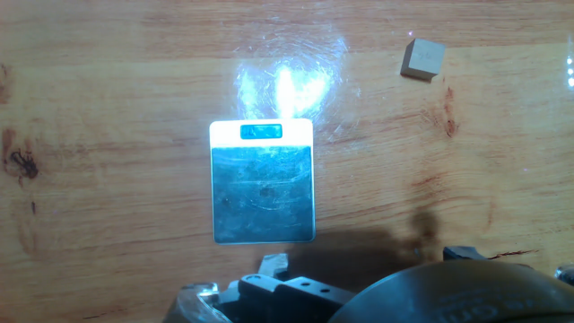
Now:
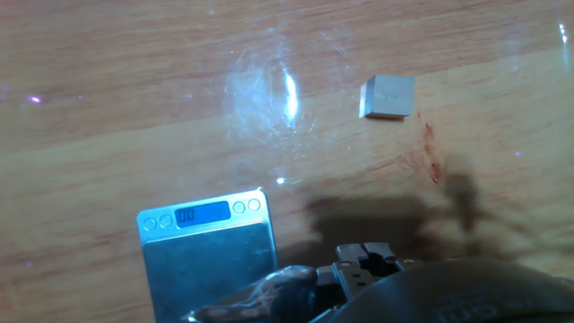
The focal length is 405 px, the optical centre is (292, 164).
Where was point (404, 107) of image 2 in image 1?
[435, 67]
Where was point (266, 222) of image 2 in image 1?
[310, 145]
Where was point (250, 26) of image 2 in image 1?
out of view
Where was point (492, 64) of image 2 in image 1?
[508, 47]
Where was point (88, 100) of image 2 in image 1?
[183, 29]
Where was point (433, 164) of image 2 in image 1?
[449, 121]
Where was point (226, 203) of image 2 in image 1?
[280, 125]
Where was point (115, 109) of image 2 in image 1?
[203, 40]
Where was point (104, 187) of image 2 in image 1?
[185, 100]
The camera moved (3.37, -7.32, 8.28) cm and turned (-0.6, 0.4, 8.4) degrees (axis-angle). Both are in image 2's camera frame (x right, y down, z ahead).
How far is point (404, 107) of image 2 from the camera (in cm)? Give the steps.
Same point in image 1: (435, 67)
Lens distortion: small
With the camera's turn undone = (435, 67) rotated by (0.6, -0.4, -8.4) degrees = (416, 43)
Parallax in y = 43 - 107 = -64 px
Pixels from centre = 43 - 164 = -121 px
Depth = (focal length · move down - pixels from centre · move ahead) / parallax = (405 · (-7.32) - (-121) · 8.28) / (-64) = (-2964.6 - (-1001.88)) / (-64) = -1962.72 / (-64) = 30.7 cm
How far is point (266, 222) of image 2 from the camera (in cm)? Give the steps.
Same point in image 1: (310, 145)
Lens distortion: small
With the camera's turn undone = (310, 145) rotated by (0.6, -0.4, -8.4) degrees = (304, 139)
Parallax in y = 139 - 222 = -83 px
Pixels from centre = 139 - 164 = -25 px
Depth = (focal length · move down - pixels from centre · move ahead) / parallax = (405 · (-7.32) - (-25) · 8.28) / (-83) = (-2964.6 - (-207)) / (-83) = -2757.6 / (-83) = 33.2 cm
